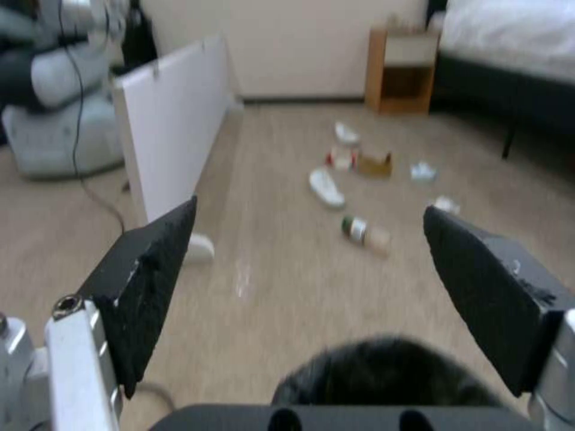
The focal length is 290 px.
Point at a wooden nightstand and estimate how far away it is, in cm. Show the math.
Position in the image: (402, 55)
Endpoints: (367, 69), (433, 75)
Size in pixels = √((433 - 367)² + (75 - 69)²) = 66 px
Physical size ≈ 47.2 cm
Distance = focal length × physical size / size in pixels = 290 × 47.2 / 66 = 207.4 cm
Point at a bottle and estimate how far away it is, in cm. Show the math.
Position in the image: (376, 238)
Endpoints: (342, 222), (389, 245)
Size in pixels = √((389 - 342)² + (245 - 222)²) = 52 px
Physical size ≈ 16.4 cm
Distance = focal length × physical size / size in pixels = 290 × 16.4 / 52 = 91.5 cm
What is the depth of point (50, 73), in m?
1.179
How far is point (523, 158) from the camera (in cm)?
154.2
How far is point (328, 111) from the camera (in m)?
2.230
